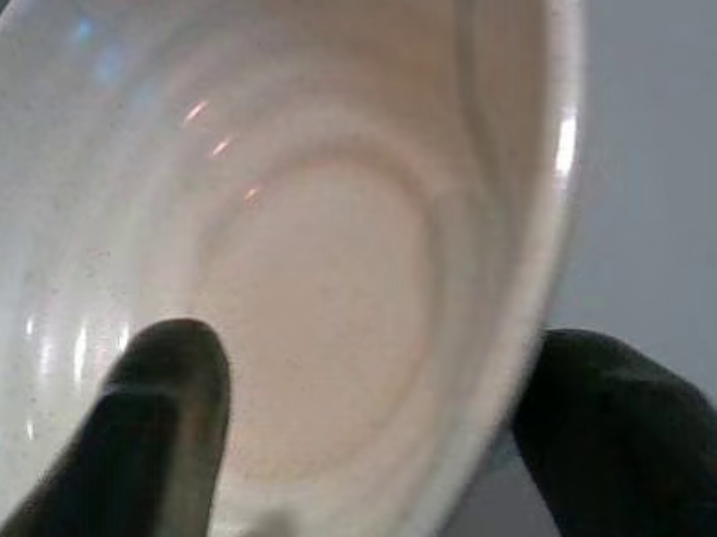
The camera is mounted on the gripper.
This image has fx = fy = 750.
Operator: For this image, determine the depth of pixel (370, 447). (Unit: centimeters)
Robot: 13.3 cm.
Operator: Which object, pixel (234, 188) or pixel (423, 107), has more distance to the camera?
Robot: Pixel (234, 188).
Operator: What is the range offset of pixel (92, 238) behind pixel (697, 0), in centimeters?
Robot: 3.7 cm.
